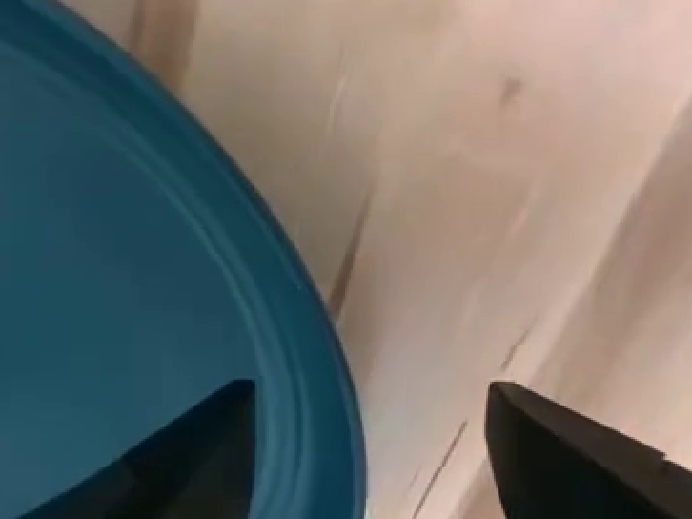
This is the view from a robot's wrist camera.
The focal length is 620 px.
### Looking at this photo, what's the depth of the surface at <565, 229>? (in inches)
5.1 in.

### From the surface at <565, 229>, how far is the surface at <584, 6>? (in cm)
4.2 cm.

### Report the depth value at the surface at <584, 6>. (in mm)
113 mm.

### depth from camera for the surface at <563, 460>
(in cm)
7.9 cm.

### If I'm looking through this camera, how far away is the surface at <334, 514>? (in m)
0.142 m.

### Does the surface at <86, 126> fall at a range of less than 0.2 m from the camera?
Yes.

